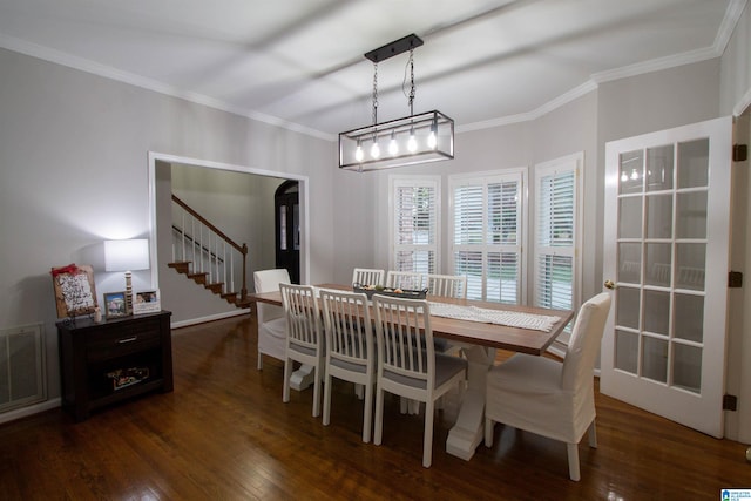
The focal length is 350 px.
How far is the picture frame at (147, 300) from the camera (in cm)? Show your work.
Edge pixels: (133, 302), (160, 302)
Physical size: about 23.7 cm
Size in pixels = 160 - 133 = 27 px
Depth = focal length * physical size / size in pixels = 350 * 23.7 / 27 = 307.2 cm
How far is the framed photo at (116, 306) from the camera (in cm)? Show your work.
Edge pixels: (115, 291), (115, 318)
Physical size: about 21.6 cm
Size in pixels = 318 - 291 = 27 px
Depth = focal length * physical size / size in pixels = 350 * 21.6 / 27 = 280.0 cm
